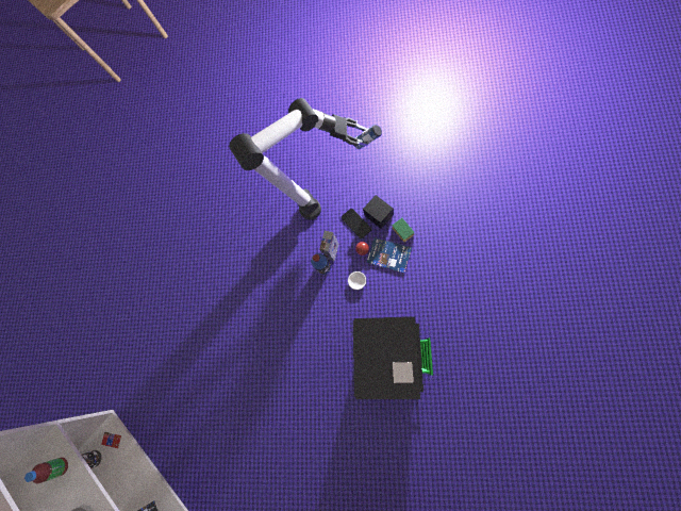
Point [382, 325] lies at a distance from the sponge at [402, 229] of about 0.66 m.
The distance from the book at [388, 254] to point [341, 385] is 0.61 m.
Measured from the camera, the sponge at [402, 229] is 1.72 m away.
